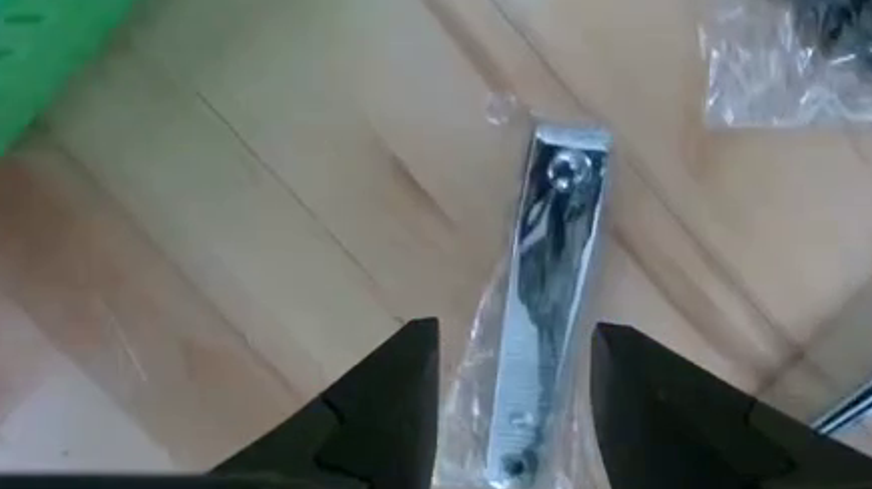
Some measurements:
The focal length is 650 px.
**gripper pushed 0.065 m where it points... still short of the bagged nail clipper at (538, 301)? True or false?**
False.

